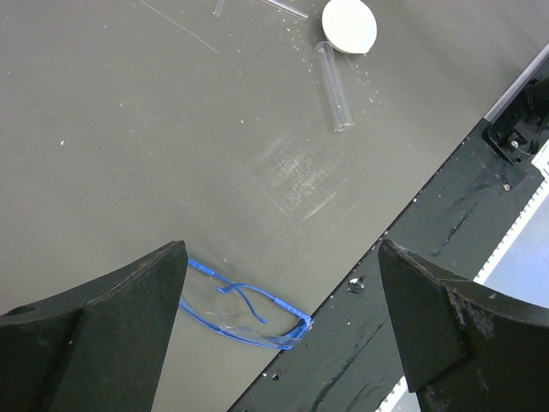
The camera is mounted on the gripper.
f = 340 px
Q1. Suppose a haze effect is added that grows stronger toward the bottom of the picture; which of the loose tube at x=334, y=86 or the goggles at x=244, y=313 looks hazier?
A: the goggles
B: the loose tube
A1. A

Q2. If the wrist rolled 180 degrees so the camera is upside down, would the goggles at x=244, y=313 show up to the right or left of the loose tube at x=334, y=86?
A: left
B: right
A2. B

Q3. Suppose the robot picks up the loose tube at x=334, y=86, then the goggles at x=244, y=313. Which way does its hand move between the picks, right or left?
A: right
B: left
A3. B

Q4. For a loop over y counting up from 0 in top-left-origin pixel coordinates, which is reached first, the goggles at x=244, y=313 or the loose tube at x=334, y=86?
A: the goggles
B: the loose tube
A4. B

